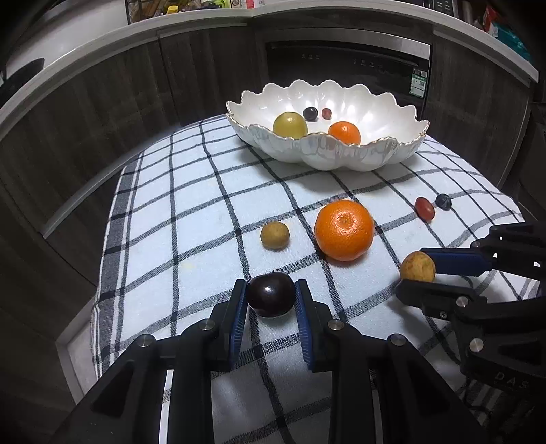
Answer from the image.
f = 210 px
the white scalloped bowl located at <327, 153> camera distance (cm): 18
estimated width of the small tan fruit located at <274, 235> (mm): 24
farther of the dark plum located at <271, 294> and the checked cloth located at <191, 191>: checked cloth
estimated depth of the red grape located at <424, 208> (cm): 17
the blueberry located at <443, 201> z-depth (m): 0.18
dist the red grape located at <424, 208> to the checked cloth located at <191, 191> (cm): 26
